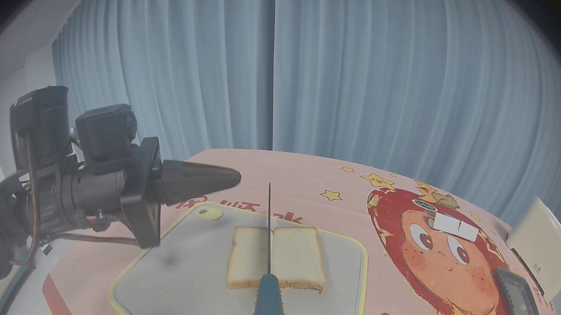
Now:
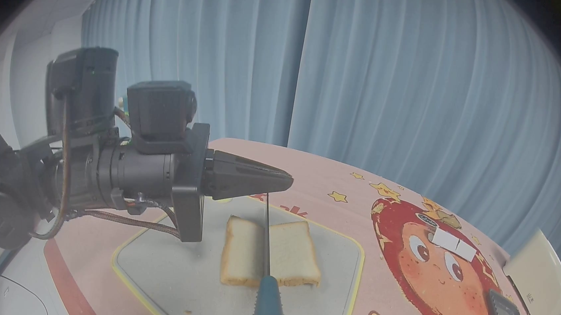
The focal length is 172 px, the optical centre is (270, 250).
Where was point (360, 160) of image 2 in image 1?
[347, 153]
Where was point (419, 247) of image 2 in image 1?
[422, 236]
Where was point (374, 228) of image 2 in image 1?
[373, 223]
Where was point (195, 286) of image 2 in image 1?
[197, 314]
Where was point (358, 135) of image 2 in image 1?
[341, 127]
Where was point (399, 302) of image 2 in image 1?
[409, 298]
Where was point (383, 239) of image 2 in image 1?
[383, 234]
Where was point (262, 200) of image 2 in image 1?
[252, 210]
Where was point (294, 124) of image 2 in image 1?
[276, 126]
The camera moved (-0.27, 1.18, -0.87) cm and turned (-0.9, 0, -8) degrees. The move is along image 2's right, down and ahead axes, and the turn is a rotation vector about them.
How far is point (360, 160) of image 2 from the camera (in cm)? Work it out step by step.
In image 1: (347, 153)
Lens distortion: too large to triangulate
Estimated depth ≈ 79.4 cm
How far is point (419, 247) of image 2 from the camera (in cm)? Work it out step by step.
In image 1: (422, 236)
Lens distortion: too large to triangulate
Estimated depth ≈ 22.4 cm
